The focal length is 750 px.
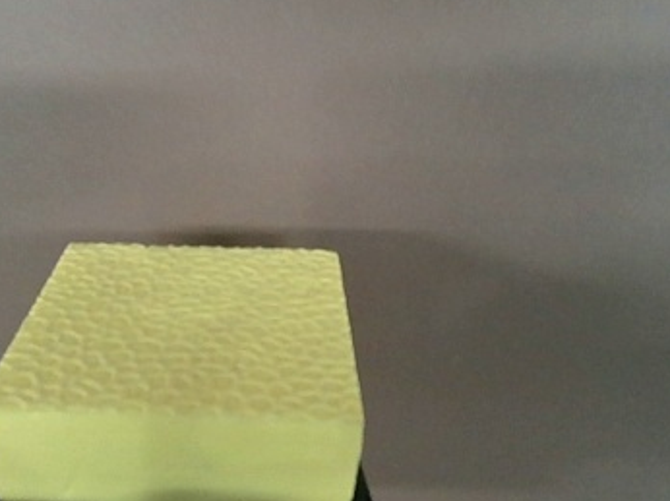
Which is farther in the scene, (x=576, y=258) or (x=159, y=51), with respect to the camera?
(x=576, y=258)

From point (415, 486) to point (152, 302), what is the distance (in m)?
0.123

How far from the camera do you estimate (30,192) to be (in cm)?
18.5

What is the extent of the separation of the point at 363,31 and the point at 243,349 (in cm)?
8.7

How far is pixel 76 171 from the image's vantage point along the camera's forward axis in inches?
7.26

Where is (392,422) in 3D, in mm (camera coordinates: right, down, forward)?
(16, 49, 221)

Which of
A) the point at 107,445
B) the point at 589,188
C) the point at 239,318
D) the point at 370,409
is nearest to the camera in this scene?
the point at 107,445

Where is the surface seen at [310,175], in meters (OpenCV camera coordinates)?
(-0.007, -0.019, 0.190)

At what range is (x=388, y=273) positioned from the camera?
20.2cm

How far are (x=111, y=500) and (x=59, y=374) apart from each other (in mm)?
22

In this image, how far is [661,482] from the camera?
0.237 meters

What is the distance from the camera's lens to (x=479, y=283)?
0.676 feet

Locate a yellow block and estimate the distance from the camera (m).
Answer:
(175, 358), 0.125 m

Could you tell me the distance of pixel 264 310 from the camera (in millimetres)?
141

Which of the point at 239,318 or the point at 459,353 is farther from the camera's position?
the point at 459,353

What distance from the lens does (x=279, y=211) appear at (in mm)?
193

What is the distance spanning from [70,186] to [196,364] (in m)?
0.084

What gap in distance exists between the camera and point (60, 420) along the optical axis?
11.2 cm
